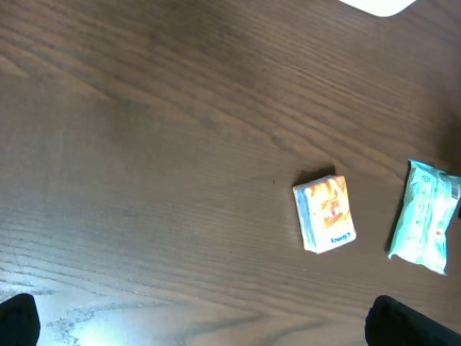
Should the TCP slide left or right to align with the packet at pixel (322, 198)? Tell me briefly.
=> The packet at pixel (322, 198) lies to the gripper's right.
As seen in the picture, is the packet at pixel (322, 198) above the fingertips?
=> Yes.
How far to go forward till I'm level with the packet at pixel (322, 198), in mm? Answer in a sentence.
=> The fingertips would draw level with the packet at pixel (322, 198) after a forward move of 252 millimetres.
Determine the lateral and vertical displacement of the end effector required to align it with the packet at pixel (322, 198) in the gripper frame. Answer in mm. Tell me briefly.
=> Shift 127 millimetres to the right and 93 millimetres down.
